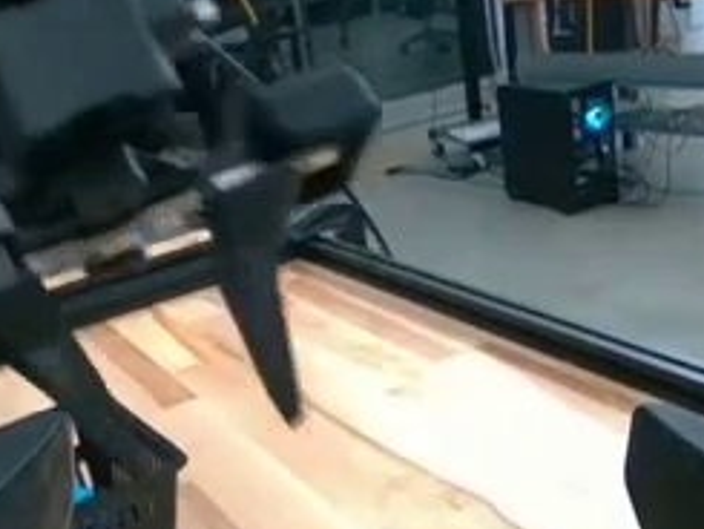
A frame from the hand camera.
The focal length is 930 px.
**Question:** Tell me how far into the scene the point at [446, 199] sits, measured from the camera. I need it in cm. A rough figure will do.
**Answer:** 421 cm

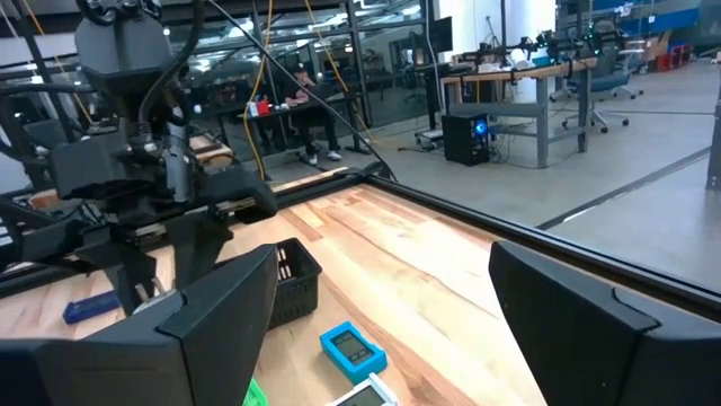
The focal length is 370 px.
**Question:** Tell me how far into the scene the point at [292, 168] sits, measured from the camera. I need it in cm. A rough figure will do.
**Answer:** 434 cm

